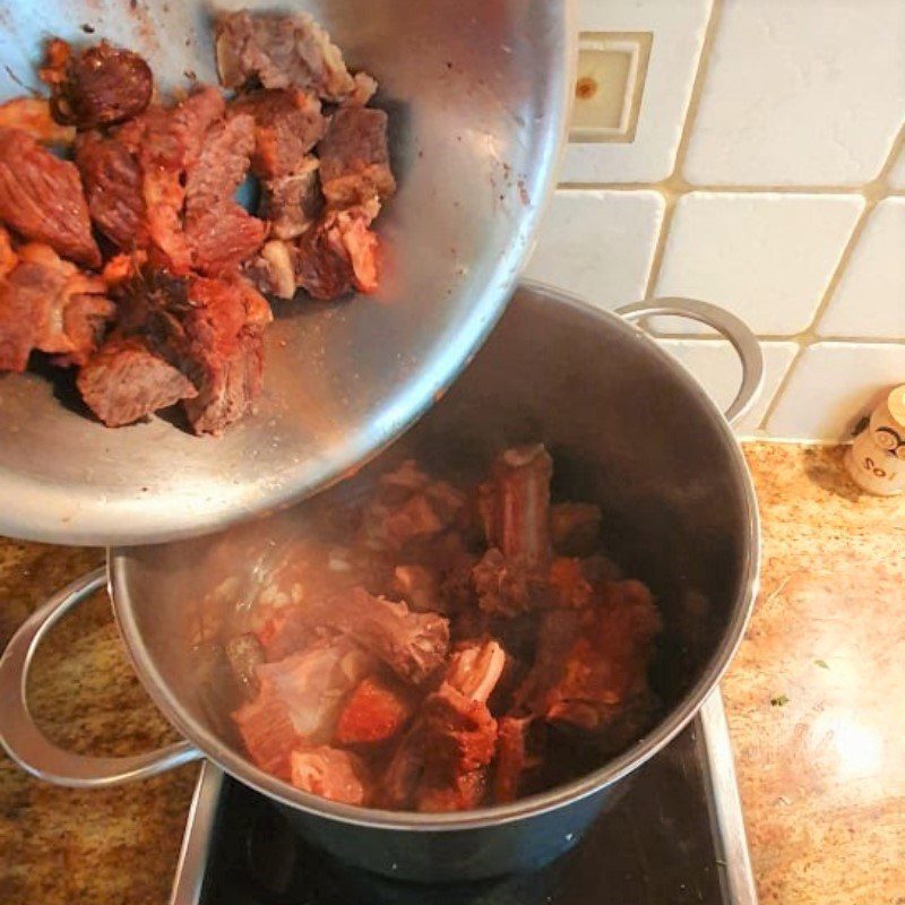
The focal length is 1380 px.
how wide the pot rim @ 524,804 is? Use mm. ~216 mm
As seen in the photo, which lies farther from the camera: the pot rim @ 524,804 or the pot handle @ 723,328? The pot handle
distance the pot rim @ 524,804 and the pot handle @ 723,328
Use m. ~0.230 m
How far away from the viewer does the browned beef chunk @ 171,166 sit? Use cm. ~54.7 cm
